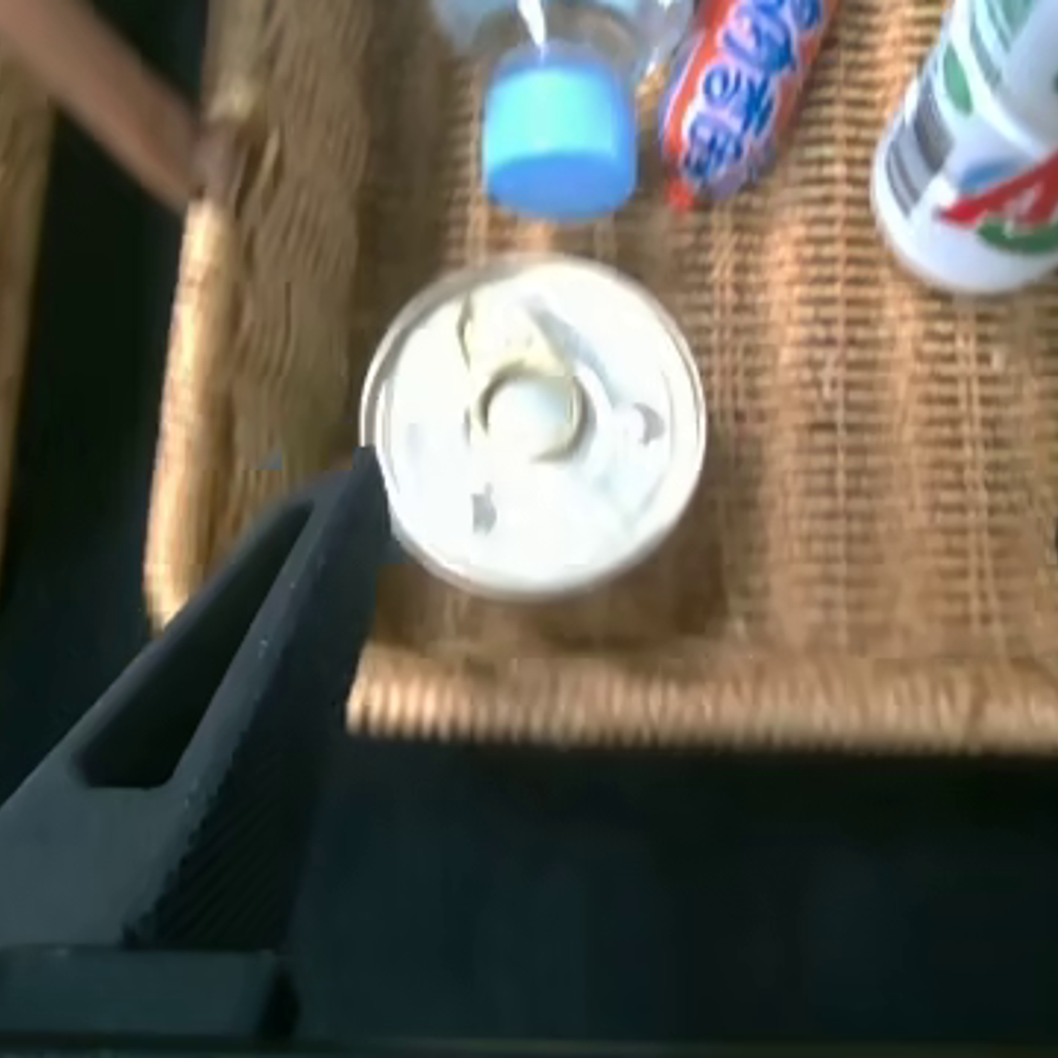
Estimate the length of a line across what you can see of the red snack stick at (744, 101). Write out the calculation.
True size ≈ 2.9 cm
Endpoints: (670, 74), (791, 118)
Apparent size = √((791 − 670)² + (118 − 74)²) = 129 px
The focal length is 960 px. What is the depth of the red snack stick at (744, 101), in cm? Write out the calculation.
Depth = focal length × true size ÷ apparent size = 960 × 2.9 ÷ 129 = 21.6 cm
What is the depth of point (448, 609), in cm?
21.8
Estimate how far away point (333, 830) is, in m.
0.21
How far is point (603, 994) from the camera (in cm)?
21.0
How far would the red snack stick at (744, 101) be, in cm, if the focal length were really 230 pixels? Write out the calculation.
Depth = focal length × true size ÷ apparent size = 230 × 2.9 ÷ 129 = 5.2 cm
